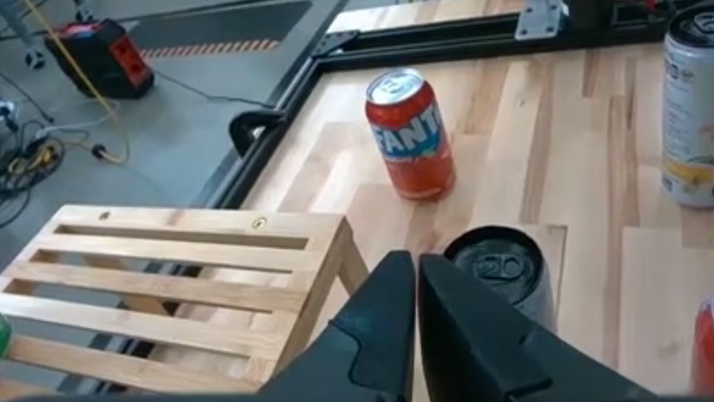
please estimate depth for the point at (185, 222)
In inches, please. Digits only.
15.2
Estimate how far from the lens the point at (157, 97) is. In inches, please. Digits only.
115.6
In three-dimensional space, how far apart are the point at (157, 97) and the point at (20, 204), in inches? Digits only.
32.3
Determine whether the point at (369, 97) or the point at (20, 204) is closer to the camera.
point at (369, 97)
